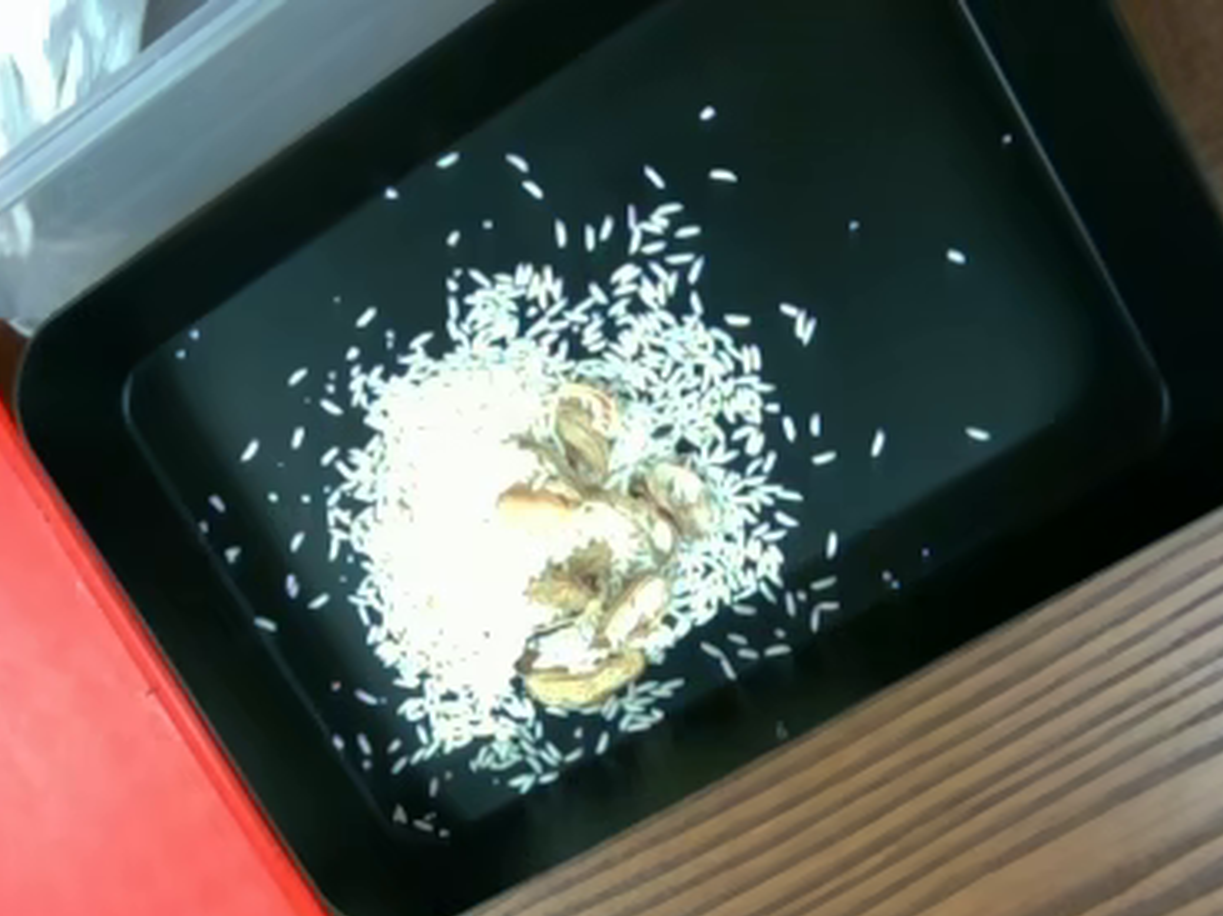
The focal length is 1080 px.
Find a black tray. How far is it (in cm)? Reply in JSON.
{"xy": [933, 130], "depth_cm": 27.0}
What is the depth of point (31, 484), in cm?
31.1
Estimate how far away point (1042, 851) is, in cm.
30.3
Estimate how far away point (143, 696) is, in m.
0.323
